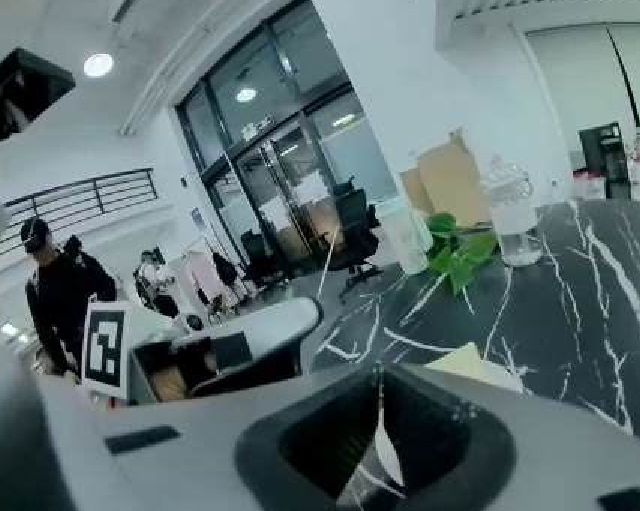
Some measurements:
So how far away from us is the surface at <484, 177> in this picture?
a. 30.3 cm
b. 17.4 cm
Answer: a
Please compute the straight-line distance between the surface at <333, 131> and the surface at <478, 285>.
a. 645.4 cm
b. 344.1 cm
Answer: b
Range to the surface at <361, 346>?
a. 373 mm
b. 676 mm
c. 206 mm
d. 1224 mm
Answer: a
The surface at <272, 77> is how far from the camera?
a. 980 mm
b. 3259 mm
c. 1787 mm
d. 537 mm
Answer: b
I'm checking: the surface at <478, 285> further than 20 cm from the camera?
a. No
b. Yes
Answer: b
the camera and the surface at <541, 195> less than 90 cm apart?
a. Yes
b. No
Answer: b
